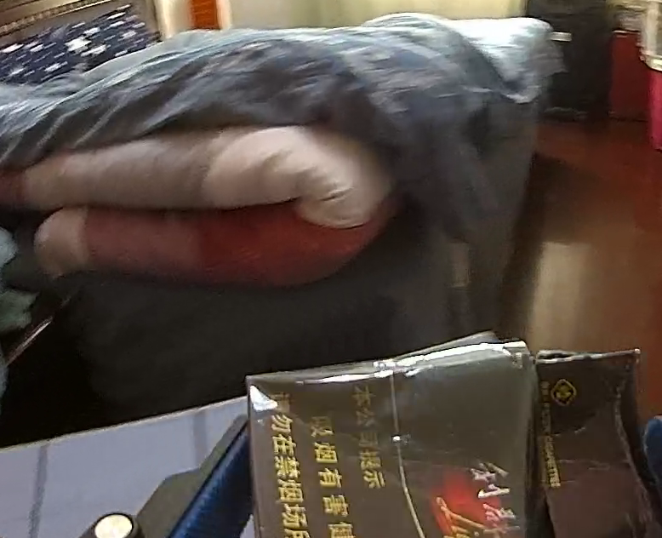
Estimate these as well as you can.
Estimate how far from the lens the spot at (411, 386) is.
10.0 cm.
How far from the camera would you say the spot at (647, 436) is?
8.9 cm.
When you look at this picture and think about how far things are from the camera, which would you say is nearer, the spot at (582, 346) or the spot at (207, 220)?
The spot at (207, 220).
